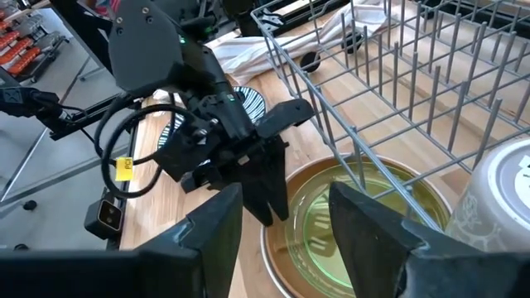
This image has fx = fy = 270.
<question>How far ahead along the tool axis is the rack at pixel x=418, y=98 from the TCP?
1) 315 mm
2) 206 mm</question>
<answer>1</answer>
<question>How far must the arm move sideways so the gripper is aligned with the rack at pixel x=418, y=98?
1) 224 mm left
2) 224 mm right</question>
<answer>2</answer>
